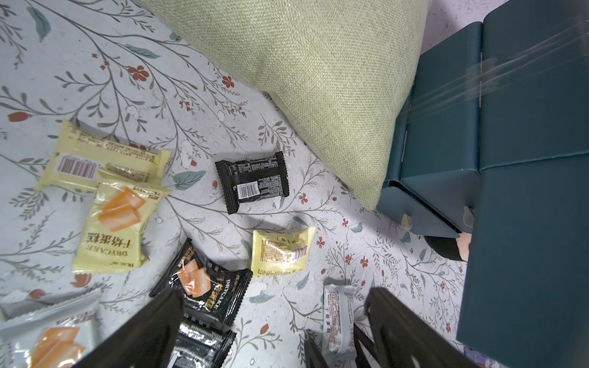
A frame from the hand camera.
Along the gripper's pointing direction, the black packet at (253, 182) lies ahead of the fingertips by 6 inches.
Looking through the camera, the cushion at (318, 80) is about 7 inches away.
To line the gripper up with the black packet at (253, 182), it needs to move 1 inch to the left.
Aiming the tool tip at the cushion at (318, 80) without moving forward requires 1 inch to the right and 3 inches up.
